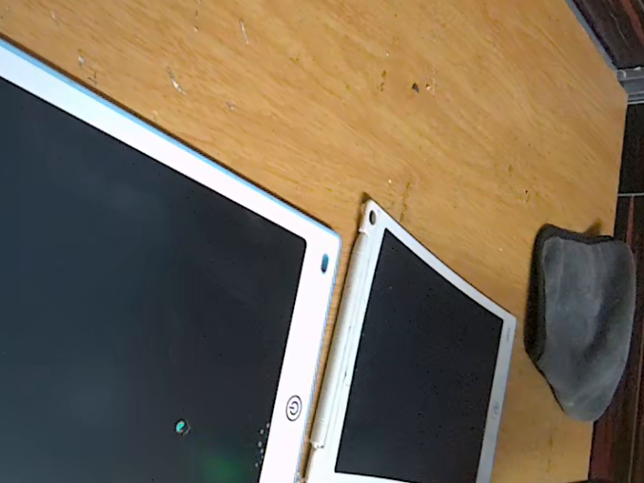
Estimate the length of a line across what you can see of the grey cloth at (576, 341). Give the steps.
Actual size ≈ 17.7 cm
Edges: (569, 415), (588, 235)
Size in the image = √((588 - 569)² + (415 - 235)²) = 181 px
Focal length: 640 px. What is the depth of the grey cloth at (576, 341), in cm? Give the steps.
Distance = focal length × actual size / size in the image = 640 × 17.7 / 181 = 62.6 cm
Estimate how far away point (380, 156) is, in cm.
40.8
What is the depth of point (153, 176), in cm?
27.2
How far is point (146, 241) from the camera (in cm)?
27.1
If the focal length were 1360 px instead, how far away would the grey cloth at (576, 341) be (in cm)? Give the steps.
Distance = focal length × actual size / size in the image = 1360 × 17.7 / 181 = 133.0 cm
